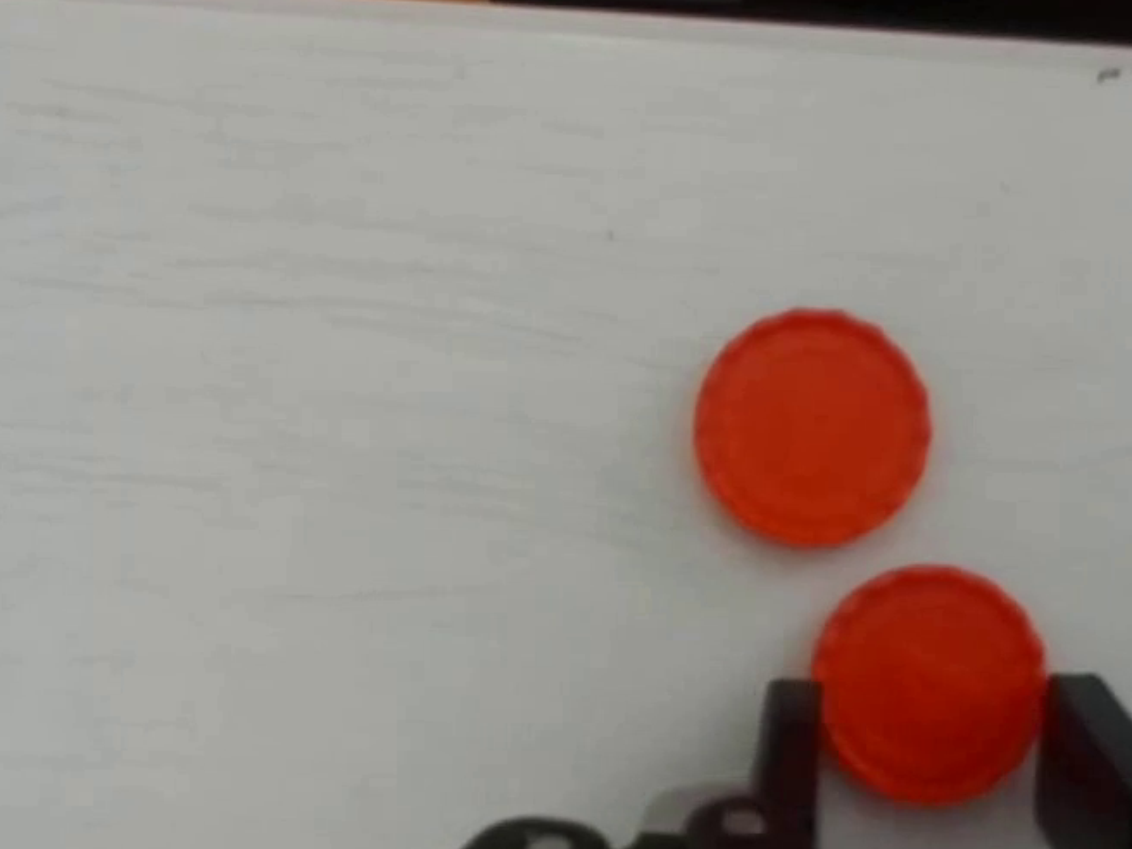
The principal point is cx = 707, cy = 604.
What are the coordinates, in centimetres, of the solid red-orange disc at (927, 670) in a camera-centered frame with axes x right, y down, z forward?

(2.9, 0.8, 16.6)

